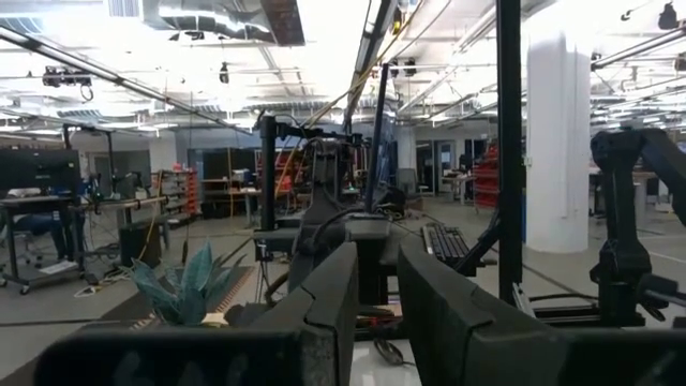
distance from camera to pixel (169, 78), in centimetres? around 455.9 centimetres
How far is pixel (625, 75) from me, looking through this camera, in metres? around 4.399 metres
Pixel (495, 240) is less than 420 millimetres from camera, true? no
